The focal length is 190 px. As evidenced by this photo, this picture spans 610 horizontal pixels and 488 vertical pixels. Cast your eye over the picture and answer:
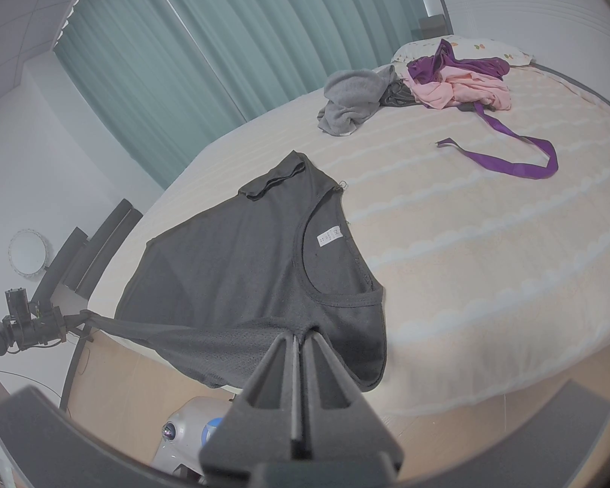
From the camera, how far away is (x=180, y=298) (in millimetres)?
277

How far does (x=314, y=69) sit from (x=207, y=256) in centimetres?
160.7

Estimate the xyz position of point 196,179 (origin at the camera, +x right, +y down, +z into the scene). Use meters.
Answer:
(-0.475, -0.280, 0.760)

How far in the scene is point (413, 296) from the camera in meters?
0.162

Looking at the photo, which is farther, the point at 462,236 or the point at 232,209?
the point at 232,209

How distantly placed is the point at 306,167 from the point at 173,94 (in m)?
1.997

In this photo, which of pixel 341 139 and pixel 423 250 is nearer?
pixel 423 250

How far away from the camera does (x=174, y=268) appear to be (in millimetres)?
349

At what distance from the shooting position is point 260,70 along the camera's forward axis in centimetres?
117.9

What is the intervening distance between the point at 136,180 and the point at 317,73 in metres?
2.401

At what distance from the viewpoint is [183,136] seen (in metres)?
1.653

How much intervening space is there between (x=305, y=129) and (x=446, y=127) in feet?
1.326

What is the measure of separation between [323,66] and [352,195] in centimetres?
153.4

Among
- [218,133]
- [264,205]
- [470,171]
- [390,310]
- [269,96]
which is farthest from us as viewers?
[218,133]

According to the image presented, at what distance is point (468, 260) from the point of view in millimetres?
155

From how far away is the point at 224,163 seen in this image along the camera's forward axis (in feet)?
2.332

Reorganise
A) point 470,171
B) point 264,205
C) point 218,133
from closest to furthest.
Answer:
point 470,171 → point 264,205 → point 218,133

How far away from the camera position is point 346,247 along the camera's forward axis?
0.745 feet

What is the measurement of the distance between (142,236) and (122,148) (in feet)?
7.239

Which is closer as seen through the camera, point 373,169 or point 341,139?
point 373,169

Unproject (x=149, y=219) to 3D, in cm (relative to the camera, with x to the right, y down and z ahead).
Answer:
(-74.1, -11.1, 76.6)

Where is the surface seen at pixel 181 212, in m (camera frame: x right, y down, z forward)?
(-0.411, -0.103, 0.574)

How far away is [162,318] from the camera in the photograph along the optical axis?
10.23 inches
